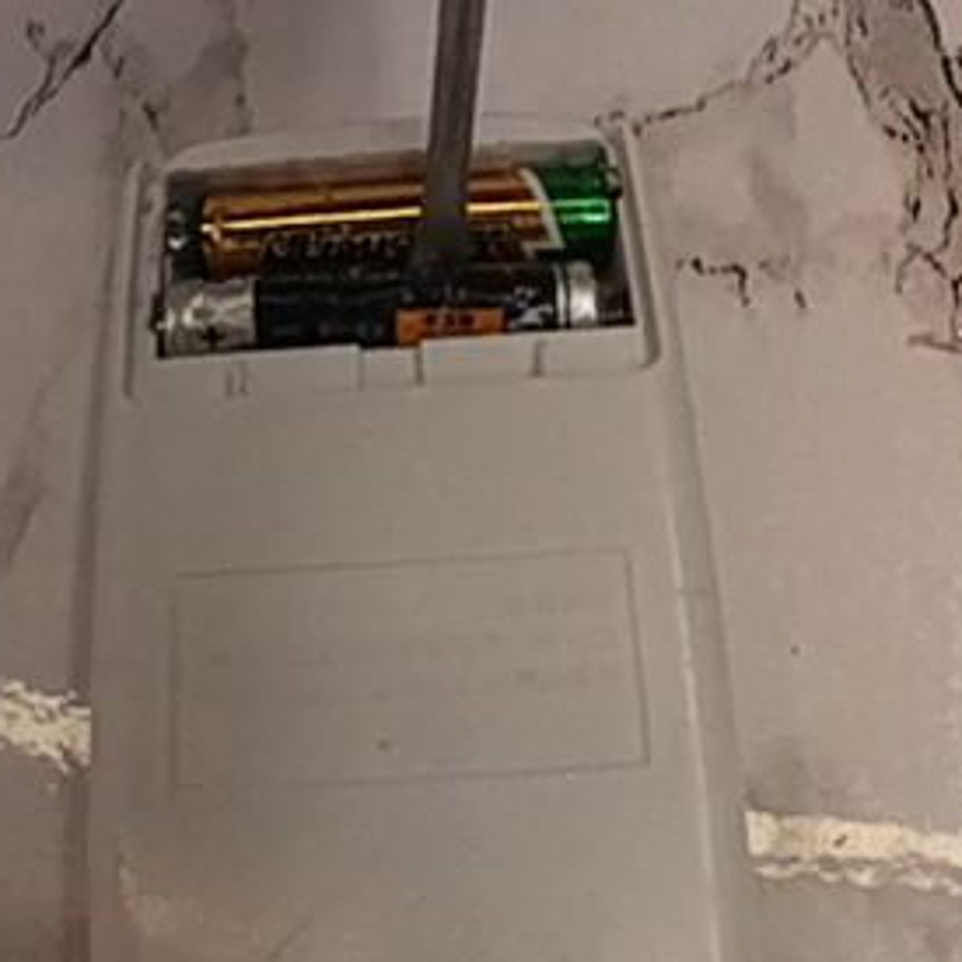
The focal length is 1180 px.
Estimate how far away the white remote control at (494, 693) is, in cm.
9.9
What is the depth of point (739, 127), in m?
0.130
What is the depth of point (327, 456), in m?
0.103
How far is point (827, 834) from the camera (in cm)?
10.3
